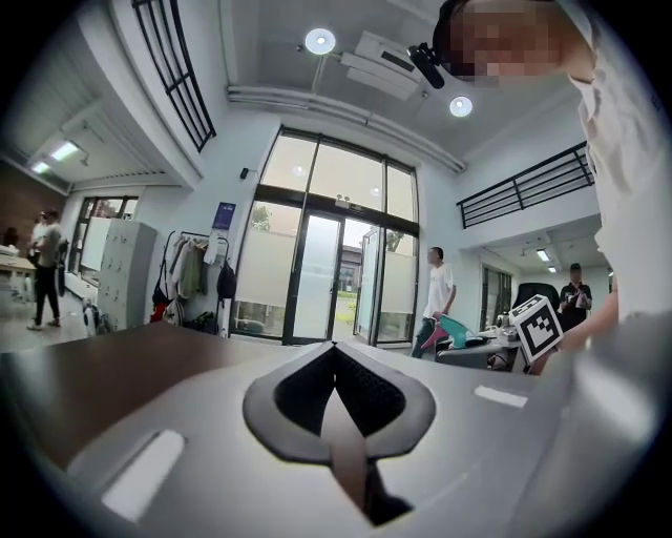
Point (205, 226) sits 2.01 m from the camera.
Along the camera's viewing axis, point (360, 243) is 3.35 m out.
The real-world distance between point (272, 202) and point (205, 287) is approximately 1.79 m.
